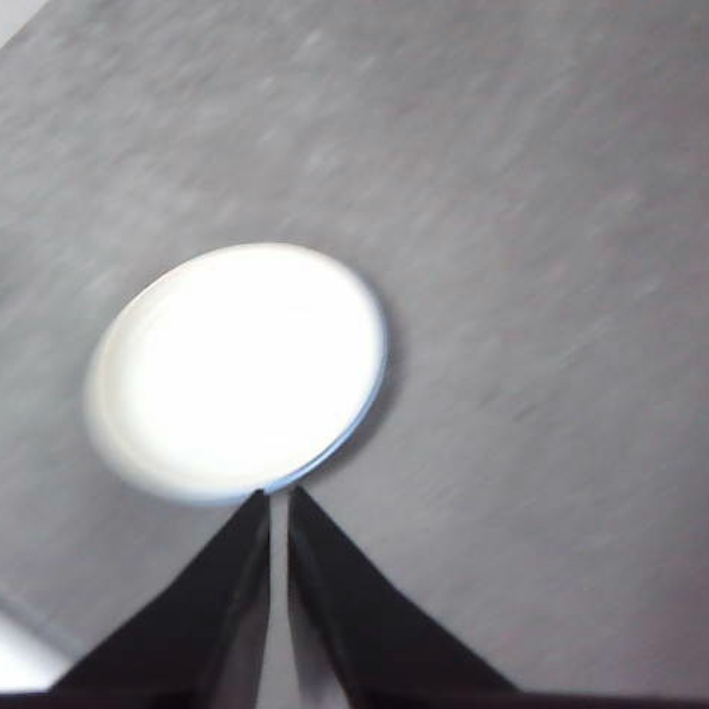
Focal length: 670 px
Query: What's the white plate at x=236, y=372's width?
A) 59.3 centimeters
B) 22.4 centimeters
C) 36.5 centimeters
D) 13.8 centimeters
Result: B) 22.4 centimeters
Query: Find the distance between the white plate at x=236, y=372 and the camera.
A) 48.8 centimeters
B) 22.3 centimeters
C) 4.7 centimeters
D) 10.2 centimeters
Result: A) 48.8 centimeters
